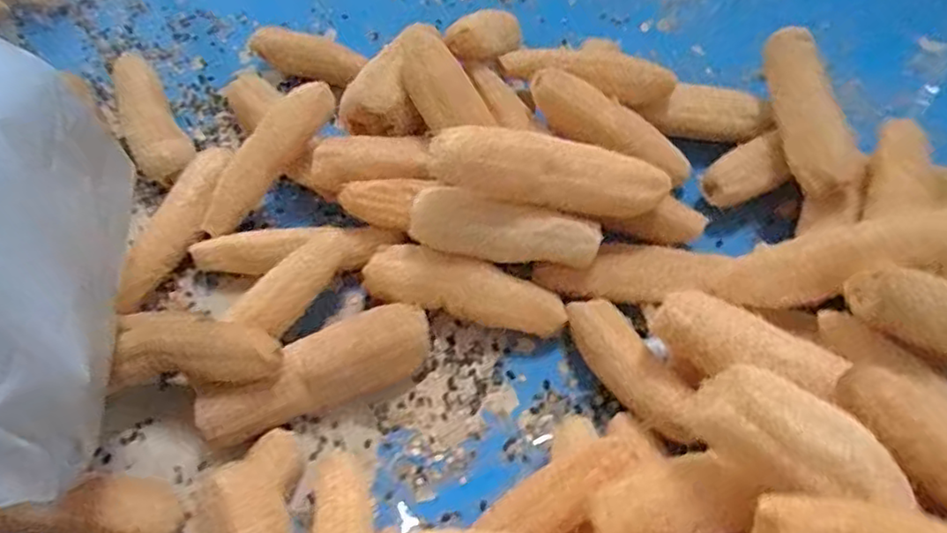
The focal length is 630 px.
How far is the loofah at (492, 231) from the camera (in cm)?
70.8
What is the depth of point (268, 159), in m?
0.766
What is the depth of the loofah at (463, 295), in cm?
72.5
